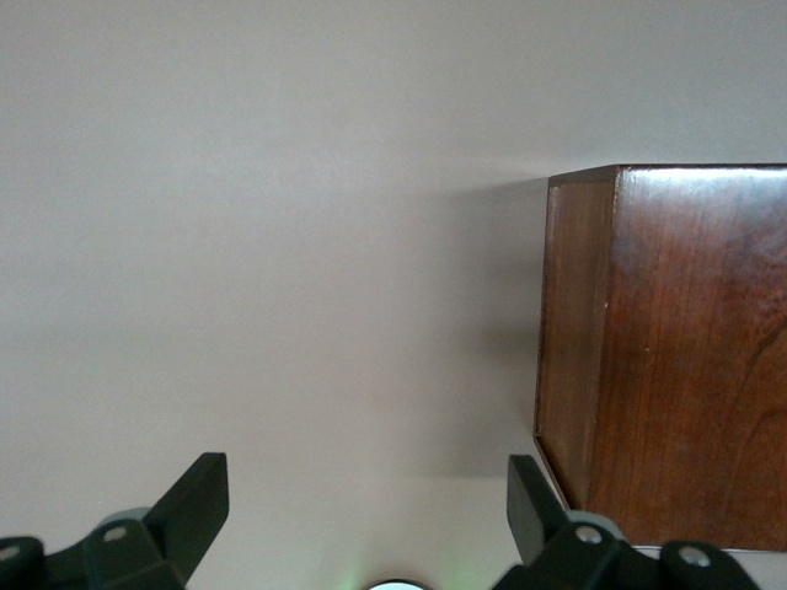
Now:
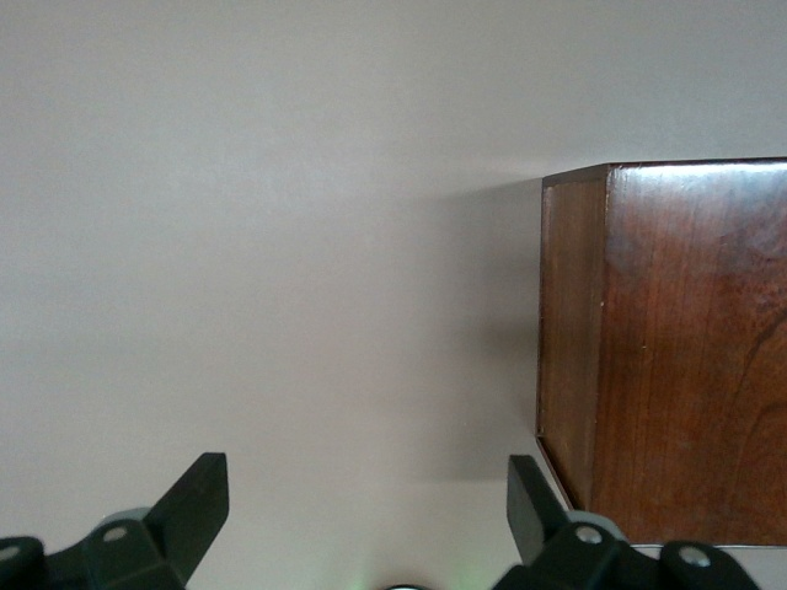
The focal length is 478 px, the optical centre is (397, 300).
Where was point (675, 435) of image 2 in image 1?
[674, 438]
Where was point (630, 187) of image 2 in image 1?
[638, 189]
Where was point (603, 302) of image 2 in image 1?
[607, 304]
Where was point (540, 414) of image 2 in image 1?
[538, 414]
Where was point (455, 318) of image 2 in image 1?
[457, 316]
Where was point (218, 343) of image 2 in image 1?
[218, 333]
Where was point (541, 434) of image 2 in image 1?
[539, 433]
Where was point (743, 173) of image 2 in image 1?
[751, 179]
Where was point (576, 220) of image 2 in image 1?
[582, 221]
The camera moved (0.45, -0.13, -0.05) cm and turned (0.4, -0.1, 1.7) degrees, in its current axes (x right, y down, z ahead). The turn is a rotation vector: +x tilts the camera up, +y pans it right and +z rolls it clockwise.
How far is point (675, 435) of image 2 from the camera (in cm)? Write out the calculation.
In image 1: (674, 438)
Lens distortion: small
Without the rotation = (674, 438) rotated by (-0.4, 0.1, -1.7) degrees = (680, 433)
Parallax in x = 680 - 675 = 5 px, too small to triangulate
Depth by eye: about 41.3 cm
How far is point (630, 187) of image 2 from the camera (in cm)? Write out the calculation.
In image 1: (638, 189)
Lens distortion: small
Without the rotation = (638, 189) rotated by (-0.4, 0.1, -1.7) degrees = (635, 185)
Parallax in x = 635 - 630 = 5 px, too small to triangulate
Depth by eye: about 37.6 cm
